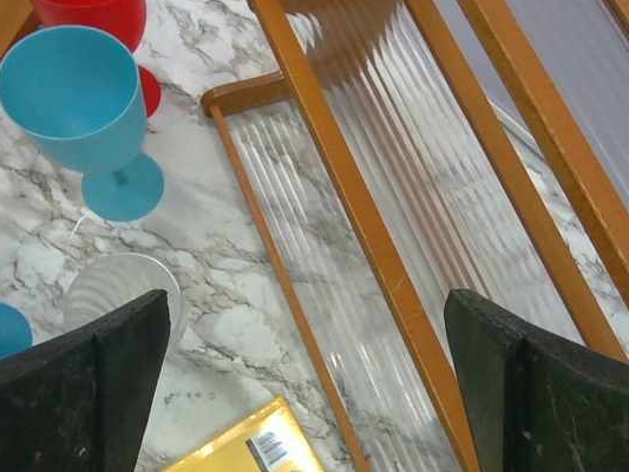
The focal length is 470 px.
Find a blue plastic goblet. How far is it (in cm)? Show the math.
Pixel: (69, 79)
Endpoints: (49, 157), (139, 76)
Size in the image = √((139 − 49)² + (157 − 76)²) = 121 px
Real size ≈ 7.9 cm
Depth = focal length × real size / size in the image = 470 × 7.9 / 121 = 30.7 cm
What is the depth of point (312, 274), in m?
0.457
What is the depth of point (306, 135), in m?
0.503
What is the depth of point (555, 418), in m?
0.081
